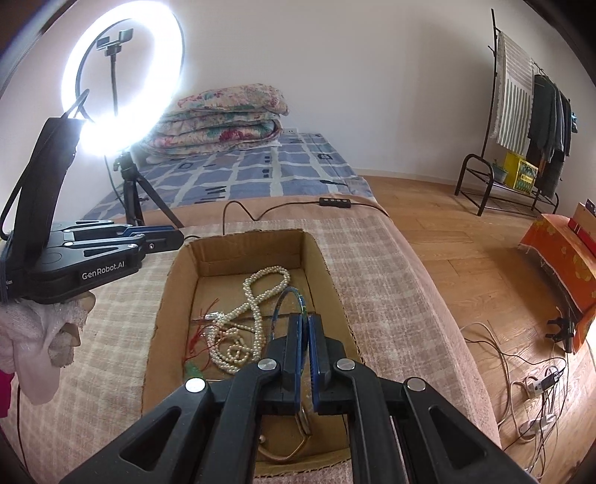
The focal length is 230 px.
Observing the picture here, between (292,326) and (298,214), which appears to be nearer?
(292,326)

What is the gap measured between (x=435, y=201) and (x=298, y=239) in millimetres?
1418

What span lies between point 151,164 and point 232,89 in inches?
21.81

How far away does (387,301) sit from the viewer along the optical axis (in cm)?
27.9

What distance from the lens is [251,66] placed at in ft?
3.400

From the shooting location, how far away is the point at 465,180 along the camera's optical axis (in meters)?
1.537

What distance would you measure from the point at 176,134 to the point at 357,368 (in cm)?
116.8

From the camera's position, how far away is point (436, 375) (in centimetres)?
19.4

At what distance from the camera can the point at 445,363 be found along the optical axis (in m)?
0.200

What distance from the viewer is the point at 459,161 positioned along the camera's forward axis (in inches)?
58.34

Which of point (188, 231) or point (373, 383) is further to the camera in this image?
point (188, 231)

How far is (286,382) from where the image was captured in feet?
0.236

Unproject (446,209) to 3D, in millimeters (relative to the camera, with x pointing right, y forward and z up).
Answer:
(955, 1250, 323)

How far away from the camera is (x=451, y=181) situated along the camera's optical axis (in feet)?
5.292

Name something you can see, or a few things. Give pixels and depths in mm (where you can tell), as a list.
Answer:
- box (246, 244): 297 mm
- blue ring (285, 309)

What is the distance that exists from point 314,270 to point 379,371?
0.139 metres

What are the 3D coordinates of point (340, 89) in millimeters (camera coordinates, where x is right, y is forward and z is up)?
(260, 1176, 1102)
